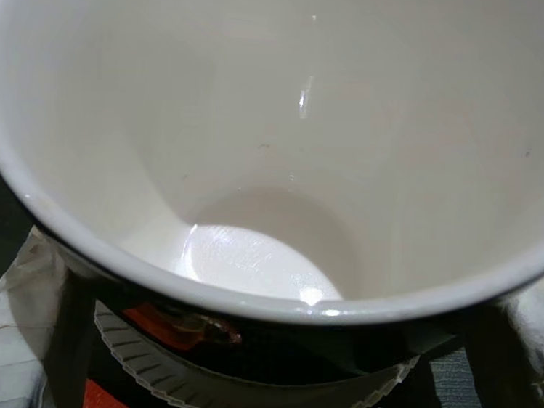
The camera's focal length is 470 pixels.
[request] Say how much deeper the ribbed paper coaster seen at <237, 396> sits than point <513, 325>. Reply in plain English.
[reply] It's 4.2 cm deeper.
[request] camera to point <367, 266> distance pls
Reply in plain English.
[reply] About 12.7 cm from the camera.
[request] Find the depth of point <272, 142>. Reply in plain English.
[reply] Its depth is about 13.5 cm.
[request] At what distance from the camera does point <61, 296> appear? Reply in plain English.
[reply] It's 7.7 cm away.
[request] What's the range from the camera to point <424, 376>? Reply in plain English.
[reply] 13.8 cm from the camera.
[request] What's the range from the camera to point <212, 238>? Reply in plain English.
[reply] It's about 13.5 cm away.
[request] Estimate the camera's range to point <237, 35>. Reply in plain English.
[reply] Somewhere near 11.4 cm.
